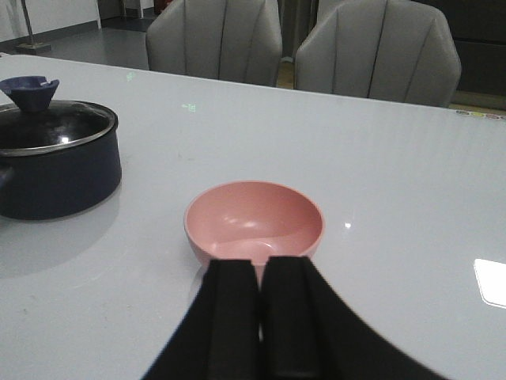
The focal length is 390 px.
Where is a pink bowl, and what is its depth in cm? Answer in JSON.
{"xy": [254, 218], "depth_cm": 44.3}
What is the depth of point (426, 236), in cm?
46.2
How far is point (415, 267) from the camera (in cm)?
41.5
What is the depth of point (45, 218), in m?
0.45
